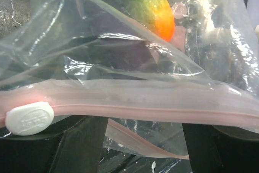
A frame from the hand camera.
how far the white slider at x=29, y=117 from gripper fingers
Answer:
Distance is 93 millimetres.
